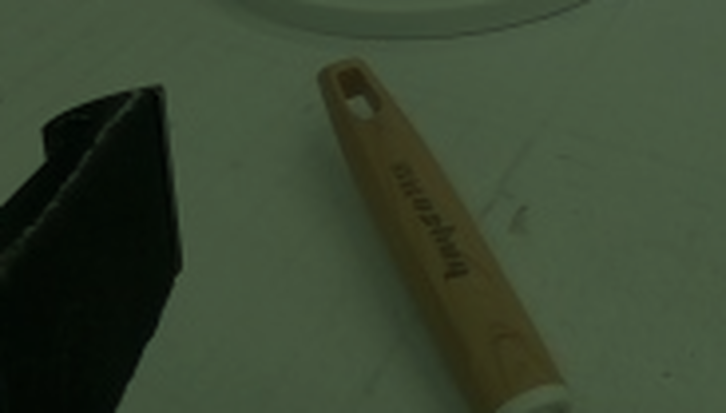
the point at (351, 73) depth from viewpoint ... 0.252 metres.
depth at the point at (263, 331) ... 0.222 metres.
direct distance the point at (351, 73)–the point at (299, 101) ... 0.036 metres.
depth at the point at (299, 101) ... 0.283 metres.
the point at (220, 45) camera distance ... 0.310 metres.
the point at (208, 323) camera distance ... 0.225 metres.
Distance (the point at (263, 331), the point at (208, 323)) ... 0.015 metres.
